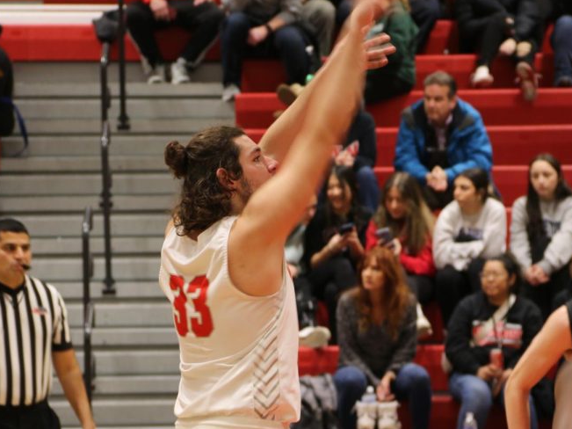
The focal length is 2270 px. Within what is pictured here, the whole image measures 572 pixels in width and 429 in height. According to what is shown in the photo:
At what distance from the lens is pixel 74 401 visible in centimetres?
1263

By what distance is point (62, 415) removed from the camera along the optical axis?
49.9 ft

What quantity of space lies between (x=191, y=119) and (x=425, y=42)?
8.57 feet

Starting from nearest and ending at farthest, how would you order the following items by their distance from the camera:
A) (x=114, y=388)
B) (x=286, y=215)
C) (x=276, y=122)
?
(x=286, y=215)
(x=276, y=122)
(x=114, y=388)

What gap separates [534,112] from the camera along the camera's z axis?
61.4 feet

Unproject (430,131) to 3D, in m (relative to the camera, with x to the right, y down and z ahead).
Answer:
(1.07, -0.61, 16.75)

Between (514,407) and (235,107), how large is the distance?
10.7m

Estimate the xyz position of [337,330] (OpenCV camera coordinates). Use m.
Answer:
(0.33, 0.74, 14.61)

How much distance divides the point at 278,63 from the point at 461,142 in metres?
2.61

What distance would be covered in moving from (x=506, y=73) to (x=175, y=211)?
1265 centimetres

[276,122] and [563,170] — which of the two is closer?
[276,122]

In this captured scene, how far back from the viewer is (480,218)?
1541 cm

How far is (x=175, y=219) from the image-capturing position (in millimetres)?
6864

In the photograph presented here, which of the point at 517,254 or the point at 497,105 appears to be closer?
the point at 517,254

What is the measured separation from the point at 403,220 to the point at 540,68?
4205 millimetres

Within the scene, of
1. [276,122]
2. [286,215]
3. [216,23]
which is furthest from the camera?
[216,23]

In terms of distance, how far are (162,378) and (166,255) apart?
8.73 metres

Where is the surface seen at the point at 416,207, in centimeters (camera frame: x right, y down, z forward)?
(90, -5, 1569)

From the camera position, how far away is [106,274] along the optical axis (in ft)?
53.3

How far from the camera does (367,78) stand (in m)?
18.1

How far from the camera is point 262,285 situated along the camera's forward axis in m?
6.46

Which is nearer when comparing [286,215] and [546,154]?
[286,215]

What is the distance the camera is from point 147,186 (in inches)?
689
